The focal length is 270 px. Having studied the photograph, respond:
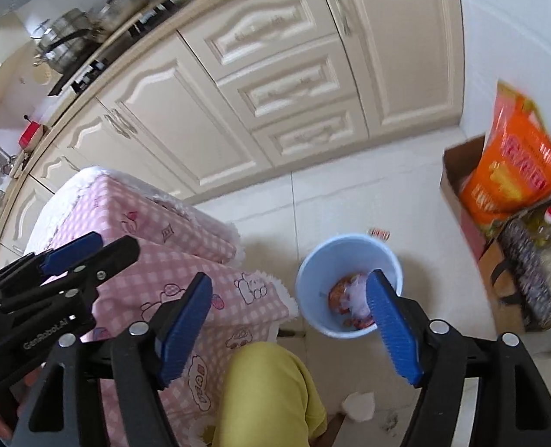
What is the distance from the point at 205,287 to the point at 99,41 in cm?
113.9

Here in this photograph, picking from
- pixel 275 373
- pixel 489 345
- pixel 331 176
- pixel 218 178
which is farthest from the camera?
pixel 218 178

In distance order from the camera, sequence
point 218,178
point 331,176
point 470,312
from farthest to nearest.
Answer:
point 218,178
point 331,176
point 470,312

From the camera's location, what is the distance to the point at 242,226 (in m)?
1.140

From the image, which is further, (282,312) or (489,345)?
(282,312)

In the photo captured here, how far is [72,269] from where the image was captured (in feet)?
0.373

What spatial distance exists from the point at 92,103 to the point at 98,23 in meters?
0.308

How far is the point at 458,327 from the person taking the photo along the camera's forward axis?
61.8cm

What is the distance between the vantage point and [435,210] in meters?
0.807

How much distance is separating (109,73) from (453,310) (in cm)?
131.2

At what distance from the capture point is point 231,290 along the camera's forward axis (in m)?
0.411

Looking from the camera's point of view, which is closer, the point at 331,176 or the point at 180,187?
the point at 331,176

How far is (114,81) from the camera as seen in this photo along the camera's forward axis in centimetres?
68.1

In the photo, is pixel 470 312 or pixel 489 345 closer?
pixel 489 345

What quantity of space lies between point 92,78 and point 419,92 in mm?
1211

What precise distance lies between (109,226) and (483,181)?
2.702 ft

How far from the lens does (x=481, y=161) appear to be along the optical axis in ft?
1.828

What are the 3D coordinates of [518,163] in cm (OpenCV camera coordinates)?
(59.7, -13.5, 44.4)

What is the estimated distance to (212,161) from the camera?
1055 mm

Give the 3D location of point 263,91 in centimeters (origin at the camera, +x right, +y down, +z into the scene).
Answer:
(-4.2, -41.4, 77.5)

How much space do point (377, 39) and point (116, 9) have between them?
0.903 metres

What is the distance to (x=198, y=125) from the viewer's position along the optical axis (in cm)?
88.3

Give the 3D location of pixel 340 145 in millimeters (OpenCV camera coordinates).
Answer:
(250, -303, 989)
